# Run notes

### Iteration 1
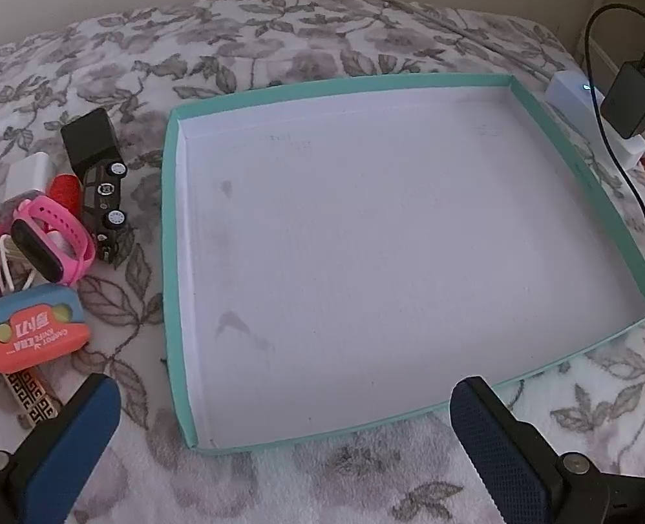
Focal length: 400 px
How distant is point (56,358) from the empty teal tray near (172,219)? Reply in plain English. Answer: The distance from the empty teal tray near (172,219) to point (56,358) is 10.9 centimeters.
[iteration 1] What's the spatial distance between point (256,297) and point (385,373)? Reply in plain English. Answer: Point (256,297) and point (385,373) sit about 8.0 centimeters from each other.
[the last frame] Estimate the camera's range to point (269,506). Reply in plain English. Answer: Relative to the camera, point (269,506) sits at a depth of 16.0 centimeters.

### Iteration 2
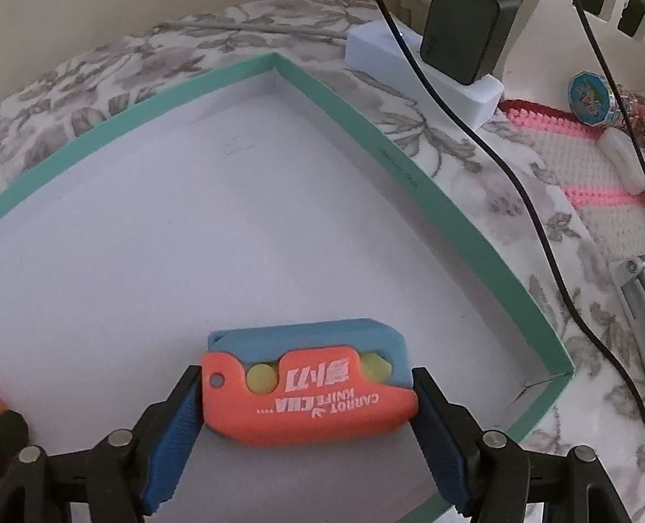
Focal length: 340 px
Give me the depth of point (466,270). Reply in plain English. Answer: The distance from the camera to point (466,270) is 13.5 centimeters.

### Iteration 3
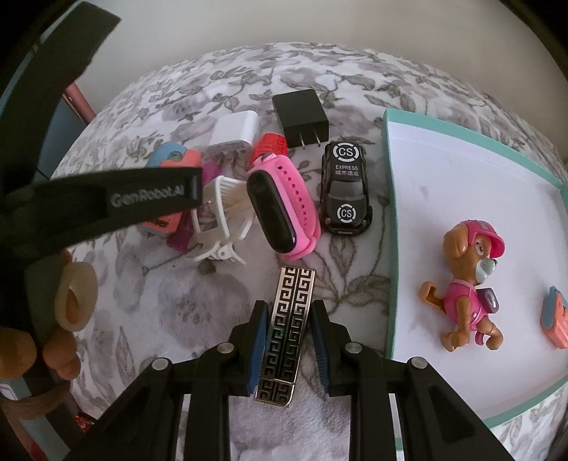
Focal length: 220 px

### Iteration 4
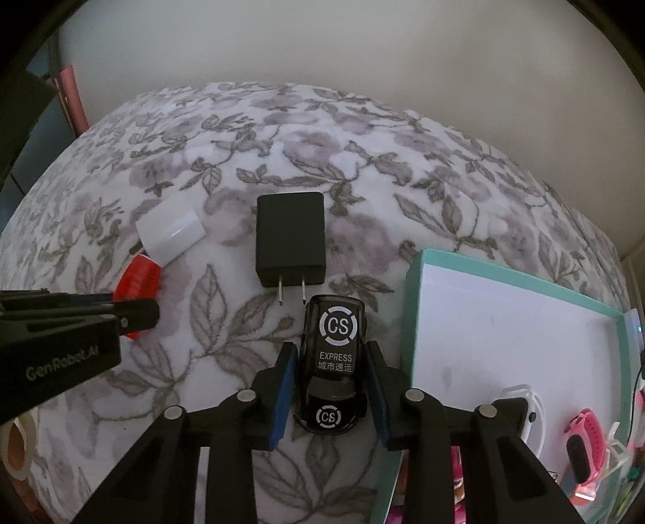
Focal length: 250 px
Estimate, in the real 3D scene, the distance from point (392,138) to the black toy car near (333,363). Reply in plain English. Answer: A straight line from point (392,138) to the black toy car near (333,363) would be 24.5 centimeters long.
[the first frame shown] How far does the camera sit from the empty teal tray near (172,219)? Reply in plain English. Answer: The camera sees the empty teal tray near (172,219) at a depth of 21.0 centimeters.
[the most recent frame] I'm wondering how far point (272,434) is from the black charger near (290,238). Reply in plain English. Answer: The black charger near (290,238) and point (272,434) are 9.6 centimeters apart.
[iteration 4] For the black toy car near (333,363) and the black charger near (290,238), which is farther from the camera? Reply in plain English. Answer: When the black toy car near (333,363) and the black charger near (290,238) are compared by camera distance, the farther is the black charger.
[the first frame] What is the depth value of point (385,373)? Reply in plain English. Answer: The photo places point (385,373) at a depth of 19.4 centimeters.
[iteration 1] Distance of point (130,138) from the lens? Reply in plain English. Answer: Looking through the camera, point (130,138) is about 28.2 centimeters away.
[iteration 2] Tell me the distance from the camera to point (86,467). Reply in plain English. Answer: Measured from the camera, point (86,467) is 4.5 centimeters away.
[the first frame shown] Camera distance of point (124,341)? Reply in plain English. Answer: Point (124,341) sits 19.9 centimeters from the camera.
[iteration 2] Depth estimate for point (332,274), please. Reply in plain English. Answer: The z-distance from the camera to point (332,274) is 14.1 centimeters.
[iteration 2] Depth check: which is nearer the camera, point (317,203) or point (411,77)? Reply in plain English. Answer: When point (317,203) and point (411,77) are compared by distance to the camera, the closer is point (317,203).
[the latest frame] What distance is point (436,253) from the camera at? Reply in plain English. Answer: Point (436,253) is at a depth of 12.6 centimeters.
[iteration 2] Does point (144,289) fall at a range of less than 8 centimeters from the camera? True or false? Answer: false
